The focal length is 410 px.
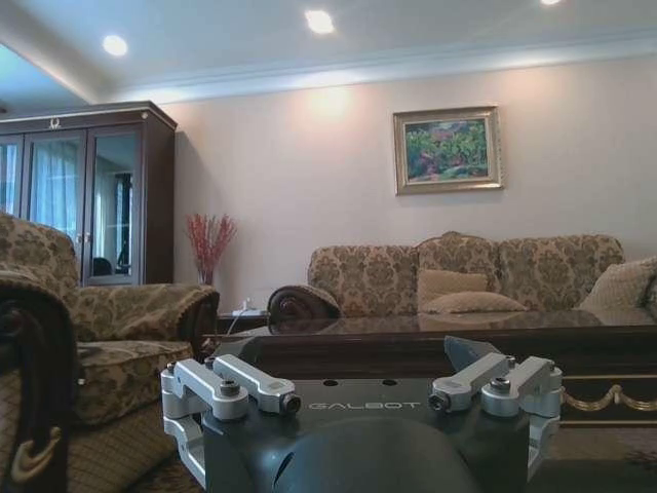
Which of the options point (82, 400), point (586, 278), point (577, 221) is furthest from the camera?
point (577, 221)

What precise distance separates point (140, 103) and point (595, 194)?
3.399 meters

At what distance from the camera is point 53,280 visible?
160.5 centimetres

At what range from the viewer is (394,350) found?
0.879m

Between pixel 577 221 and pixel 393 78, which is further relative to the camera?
pixel 393 78

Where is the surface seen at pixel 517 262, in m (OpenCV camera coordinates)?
(1.229, 0.073, 2.644)

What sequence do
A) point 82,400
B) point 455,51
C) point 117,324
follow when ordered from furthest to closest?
point 455,51 → point 117,324 → point 82,400

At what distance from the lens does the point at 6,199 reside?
10.244ft

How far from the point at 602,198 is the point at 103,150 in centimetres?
371.3

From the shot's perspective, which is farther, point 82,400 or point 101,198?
point 101,198

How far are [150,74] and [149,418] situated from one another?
10.032 feet

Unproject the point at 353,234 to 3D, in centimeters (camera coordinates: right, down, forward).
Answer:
(17.7, -12.8, 311.3)

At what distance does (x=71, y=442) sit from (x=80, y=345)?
29.6 centimetres

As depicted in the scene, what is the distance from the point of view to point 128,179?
118.00 inches

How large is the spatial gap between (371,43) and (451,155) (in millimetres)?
1064

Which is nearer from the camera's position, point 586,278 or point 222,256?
point 586,278

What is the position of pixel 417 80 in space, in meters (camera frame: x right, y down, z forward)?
(0.691, -1.361, 3.211)

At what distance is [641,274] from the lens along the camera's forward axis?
211.8cm

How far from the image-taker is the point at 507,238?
9.753 ft

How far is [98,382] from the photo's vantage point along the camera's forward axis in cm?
104.8

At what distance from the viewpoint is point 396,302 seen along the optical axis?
8.720 feet

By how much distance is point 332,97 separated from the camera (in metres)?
3.280

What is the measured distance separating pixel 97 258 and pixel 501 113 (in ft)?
10.590
